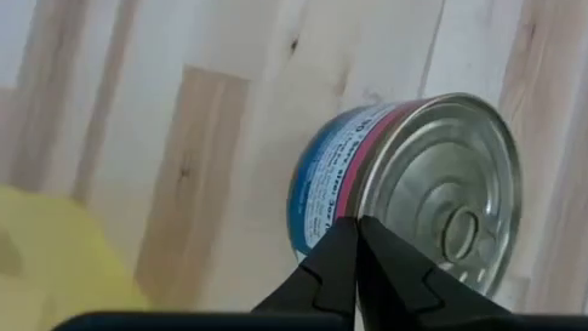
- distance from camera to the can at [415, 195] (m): 0.124
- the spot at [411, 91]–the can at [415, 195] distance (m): 0.109
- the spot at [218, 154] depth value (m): 0.219
